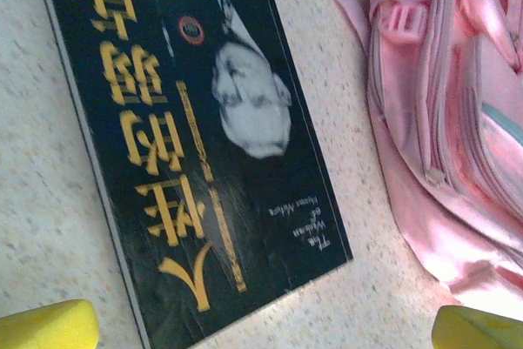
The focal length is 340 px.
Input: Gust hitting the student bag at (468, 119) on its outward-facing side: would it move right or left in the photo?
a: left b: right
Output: a
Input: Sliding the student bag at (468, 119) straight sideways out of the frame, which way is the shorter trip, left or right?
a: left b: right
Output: b
